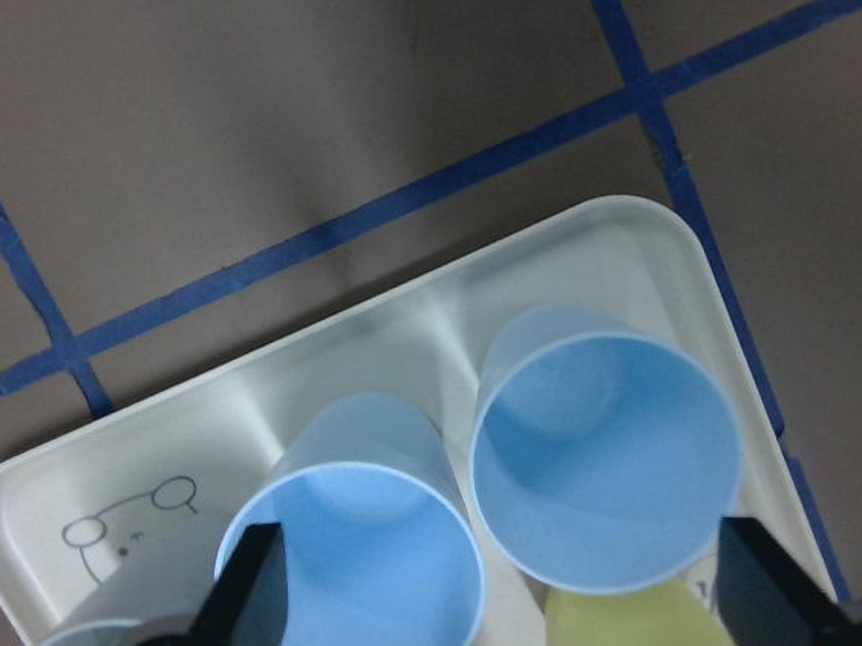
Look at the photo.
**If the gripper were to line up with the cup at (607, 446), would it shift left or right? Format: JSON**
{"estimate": "right"}

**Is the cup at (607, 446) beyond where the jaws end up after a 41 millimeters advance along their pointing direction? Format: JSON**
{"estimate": true}

